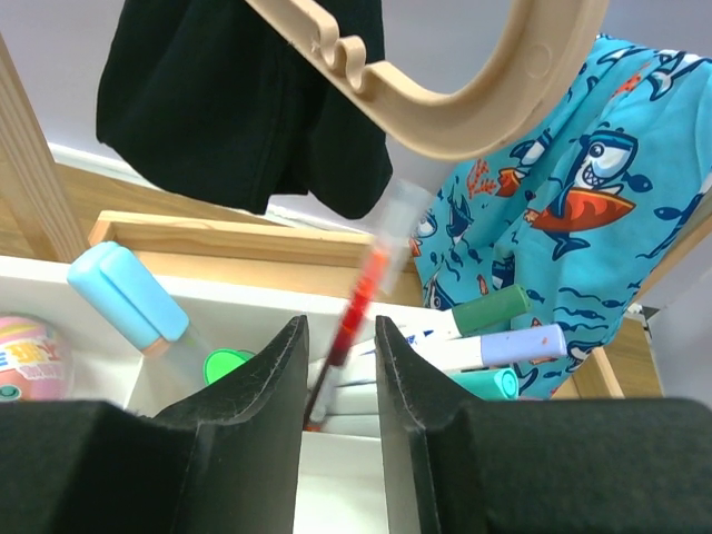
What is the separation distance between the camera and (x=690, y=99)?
0.233m

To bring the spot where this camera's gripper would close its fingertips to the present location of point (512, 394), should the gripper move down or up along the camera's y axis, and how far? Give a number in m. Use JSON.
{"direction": "down", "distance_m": 0.022}

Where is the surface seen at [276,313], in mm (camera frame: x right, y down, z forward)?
(-37, 20, 195)

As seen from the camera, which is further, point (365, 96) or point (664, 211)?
point (664, 211)

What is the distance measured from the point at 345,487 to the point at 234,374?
13.4cm

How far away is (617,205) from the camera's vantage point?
0.263 m

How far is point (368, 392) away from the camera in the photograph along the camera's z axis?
0.590 ft

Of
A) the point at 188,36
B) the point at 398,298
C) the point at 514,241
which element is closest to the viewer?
the point at 188,36

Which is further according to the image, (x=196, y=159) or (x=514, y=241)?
(x=514, y=241)

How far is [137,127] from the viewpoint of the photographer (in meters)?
0.259

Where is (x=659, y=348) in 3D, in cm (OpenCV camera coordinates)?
(41.8, 11.1, 60.2)

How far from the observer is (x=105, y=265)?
0.160 metres

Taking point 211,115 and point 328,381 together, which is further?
point 211,115

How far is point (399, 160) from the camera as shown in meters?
0.535

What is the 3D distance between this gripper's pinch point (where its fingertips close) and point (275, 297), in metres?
0.057

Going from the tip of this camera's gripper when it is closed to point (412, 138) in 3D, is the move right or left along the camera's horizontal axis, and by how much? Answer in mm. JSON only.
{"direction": "right", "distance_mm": 20}

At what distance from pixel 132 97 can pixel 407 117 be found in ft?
0.705

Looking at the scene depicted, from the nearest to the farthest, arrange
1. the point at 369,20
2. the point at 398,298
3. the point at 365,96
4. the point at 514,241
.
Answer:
the point at 365,96
the point at 369,20
the point at 514,241
the point at 398,298

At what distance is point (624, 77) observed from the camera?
0.912 ft

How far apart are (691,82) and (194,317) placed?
286 mm

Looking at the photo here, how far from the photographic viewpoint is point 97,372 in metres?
0.222

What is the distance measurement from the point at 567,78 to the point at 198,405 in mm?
89

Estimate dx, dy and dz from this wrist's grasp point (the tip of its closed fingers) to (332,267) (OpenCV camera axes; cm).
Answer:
(-2.8, -2.2, 40.4)

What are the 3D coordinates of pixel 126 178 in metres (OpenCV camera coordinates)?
(-0.322, -0.126, 0.600)

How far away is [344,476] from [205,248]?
1.248 ft

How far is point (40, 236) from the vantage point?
32.3cm

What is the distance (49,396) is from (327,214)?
464 millimetres
